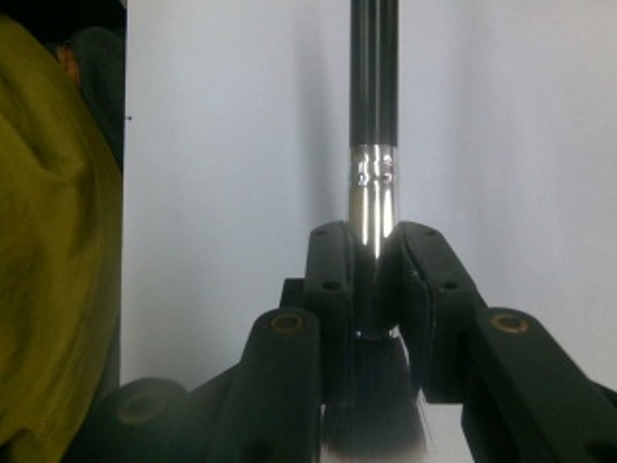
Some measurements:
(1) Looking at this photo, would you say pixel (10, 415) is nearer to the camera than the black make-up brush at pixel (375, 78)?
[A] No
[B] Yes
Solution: A
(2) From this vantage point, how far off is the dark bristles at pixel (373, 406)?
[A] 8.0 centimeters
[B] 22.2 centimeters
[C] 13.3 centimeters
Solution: A
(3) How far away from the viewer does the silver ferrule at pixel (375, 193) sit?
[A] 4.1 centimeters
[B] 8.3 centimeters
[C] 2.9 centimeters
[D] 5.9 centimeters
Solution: B
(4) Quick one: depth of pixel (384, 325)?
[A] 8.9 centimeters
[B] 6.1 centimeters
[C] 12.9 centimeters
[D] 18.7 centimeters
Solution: A
